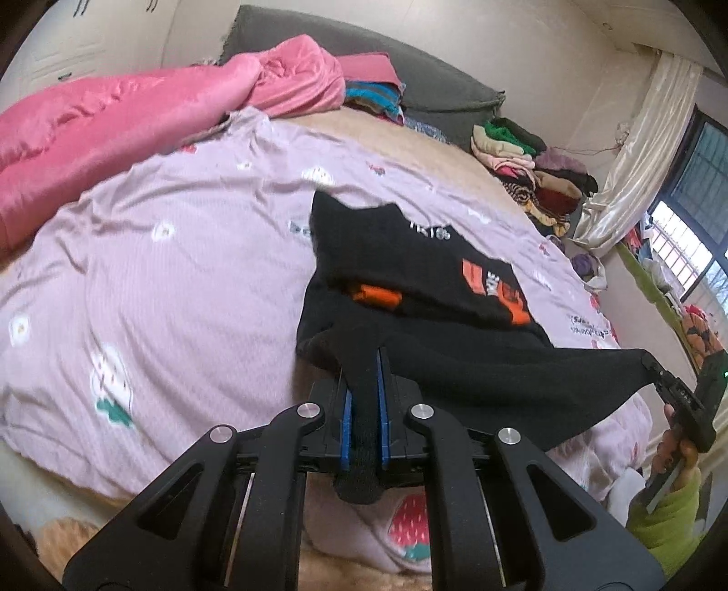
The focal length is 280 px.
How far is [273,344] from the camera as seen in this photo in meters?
0.224

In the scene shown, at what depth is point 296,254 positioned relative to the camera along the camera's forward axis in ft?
1.078

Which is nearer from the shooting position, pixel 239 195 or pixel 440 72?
pixel 239 195

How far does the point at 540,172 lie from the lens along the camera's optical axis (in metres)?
1.557

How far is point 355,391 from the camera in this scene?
0.097 meters

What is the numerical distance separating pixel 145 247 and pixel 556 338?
65.1 cm

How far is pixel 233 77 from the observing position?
0.526 metres

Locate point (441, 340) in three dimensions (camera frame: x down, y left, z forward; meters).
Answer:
(0.059, -0.089, 0.310)

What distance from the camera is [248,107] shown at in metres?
0.567

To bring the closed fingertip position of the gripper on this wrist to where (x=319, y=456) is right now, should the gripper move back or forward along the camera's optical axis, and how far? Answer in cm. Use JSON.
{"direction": "back", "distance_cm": 6.9}

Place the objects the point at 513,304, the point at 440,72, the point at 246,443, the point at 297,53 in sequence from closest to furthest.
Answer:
1. the point at 246,443
2. the point at 513,304
3. the point at 297,53
4. the point at 440,72

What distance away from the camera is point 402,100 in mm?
1683

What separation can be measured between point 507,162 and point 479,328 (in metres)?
1.673

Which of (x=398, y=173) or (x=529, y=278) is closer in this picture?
(x=529, y=278)

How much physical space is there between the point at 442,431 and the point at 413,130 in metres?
1.885

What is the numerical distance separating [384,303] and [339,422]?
0.763 ft

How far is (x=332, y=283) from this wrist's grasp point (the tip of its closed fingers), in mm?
172

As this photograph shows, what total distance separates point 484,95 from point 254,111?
196.4cm

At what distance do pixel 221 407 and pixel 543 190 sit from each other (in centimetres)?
212.8

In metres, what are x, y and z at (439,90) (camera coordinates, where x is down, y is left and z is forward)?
(-1.488, -0.568, 1.649)

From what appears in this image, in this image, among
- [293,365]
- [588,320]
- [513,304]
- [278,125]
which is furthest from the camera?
[278,125]

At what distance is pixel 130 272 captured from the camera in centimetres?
21.2

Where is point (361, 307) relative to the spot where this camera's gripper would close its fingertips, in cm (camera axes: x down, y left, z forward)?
(-1.6, 0.1, 16.6)

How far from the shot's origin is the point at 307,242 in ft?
1.155

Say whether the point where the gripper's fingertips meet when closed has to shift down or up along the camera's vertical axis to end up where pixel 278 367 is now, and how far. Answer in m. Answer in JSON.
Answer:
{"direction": "down", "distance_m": 0.028}

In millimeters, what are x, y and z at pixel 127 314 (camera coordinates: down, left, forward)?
(22, 206, 180)

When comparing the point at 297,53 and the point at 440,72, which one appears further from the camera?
the point at 440,72
